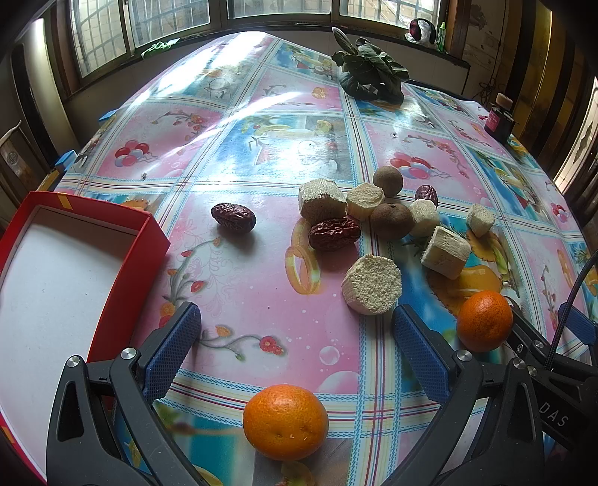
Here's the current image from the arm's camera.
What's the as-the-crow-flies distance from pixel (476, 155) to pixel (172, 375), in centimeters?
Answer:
About 37.0 cm, straight-line.
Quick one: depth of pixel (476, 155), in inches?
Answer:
Maybe 8.7 in.
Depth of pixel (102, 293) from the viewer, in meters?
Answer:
Estimated at 0.109 m.
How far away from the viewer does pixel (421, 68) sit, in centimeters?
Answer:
About 81.8 cm from the camera.
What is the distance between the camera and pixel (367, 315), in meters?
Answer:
It's about 0.113 m away.
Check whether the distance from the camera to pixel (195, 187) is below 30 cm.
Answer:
Yes
